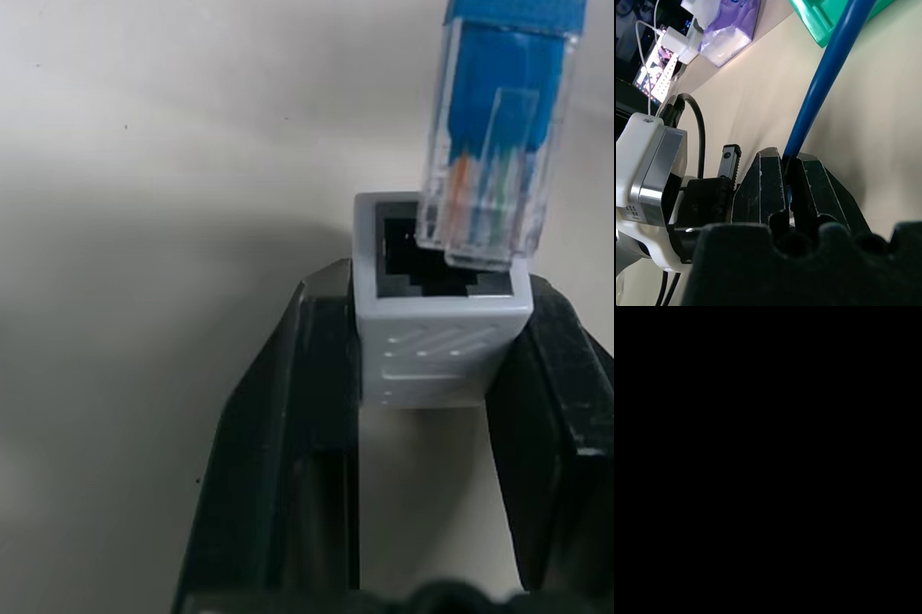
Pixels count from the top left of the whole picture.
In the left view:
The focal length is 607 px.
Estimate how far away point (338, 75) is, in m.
0.128
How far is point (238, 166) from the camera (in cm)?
11.6
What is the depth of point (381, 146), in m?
0.121
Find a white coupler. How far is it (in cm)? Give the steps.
Position in the image: (440, 321)
Endpoints: (354, 299), (532, 299)
Size in pixels = 532 - 354 = 178 px
Physical size ≈ 2.1 cm
Distance = focal length × physical size / size in pixels = 607 × 2.1 / 178 = 7.2 cm
